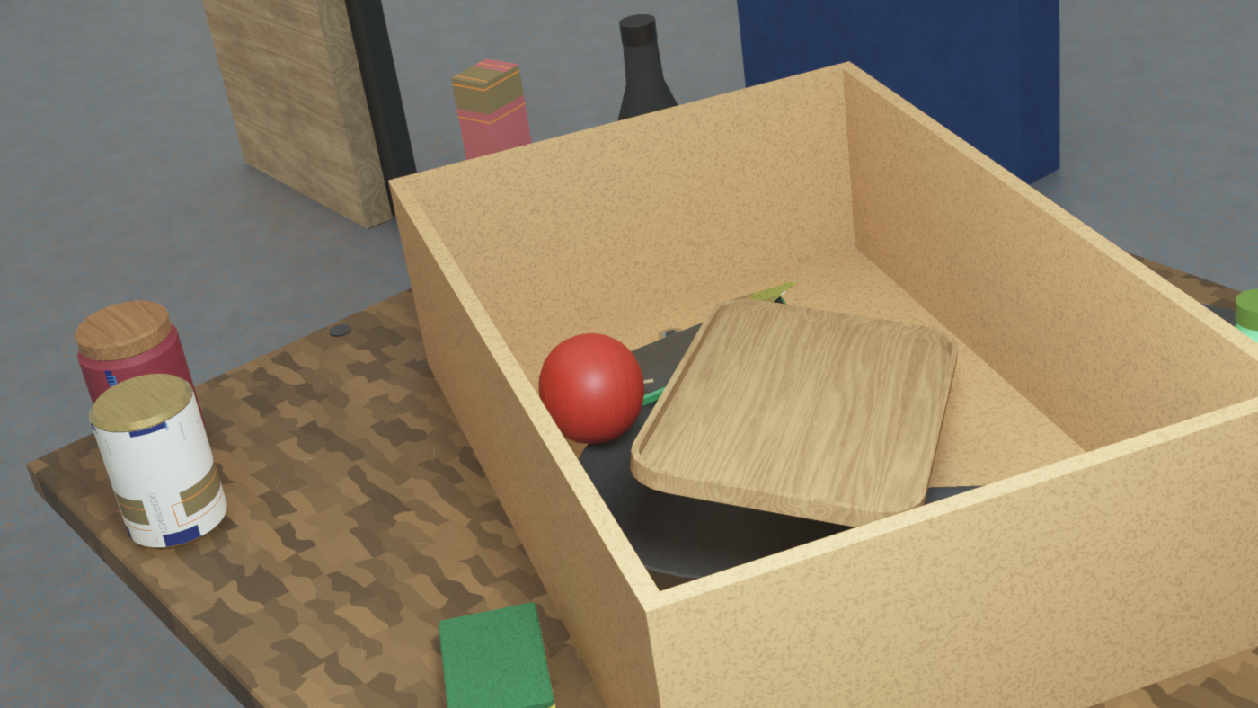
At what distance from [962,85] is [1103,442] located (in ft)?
7.366

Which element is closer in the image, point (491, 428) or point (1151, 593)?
point (1151, 593)

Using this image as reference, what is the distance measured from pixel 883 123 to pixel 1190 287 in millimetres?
281

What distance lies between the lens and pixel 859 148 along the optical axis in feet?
4.775

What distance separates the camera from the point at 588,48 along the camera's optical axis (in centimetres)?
429.4

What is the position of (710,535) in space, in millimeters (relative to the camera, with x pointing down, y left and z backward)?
(124, -55, -1183)

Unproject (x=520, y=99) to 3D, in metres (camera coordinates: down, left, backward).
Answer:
(-0.223, 0.095, -1.518)

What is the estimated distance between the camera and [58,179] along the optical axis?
4.004 meters

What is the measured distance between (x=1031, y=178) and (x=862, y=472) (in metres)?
2.393

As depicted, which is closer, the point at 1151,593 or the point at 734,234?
the point at 1151,593

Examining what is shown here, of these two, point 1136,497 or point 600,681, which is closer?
point 1136,497

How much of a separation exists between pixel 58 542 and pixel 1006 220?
1.916m

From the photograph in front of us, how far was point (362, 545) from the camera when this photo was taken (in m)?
1.238

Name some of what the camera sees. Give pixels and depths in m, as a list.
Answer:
- tray (801, 413): 1.128 m

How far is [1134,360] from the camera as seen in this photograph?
1119 millimetres

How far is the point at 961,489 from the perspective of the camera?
1115 millimetres

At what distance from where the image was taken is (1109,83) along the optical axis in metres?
3.707

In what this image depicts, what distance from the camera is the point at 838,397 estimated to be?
3.781 ft
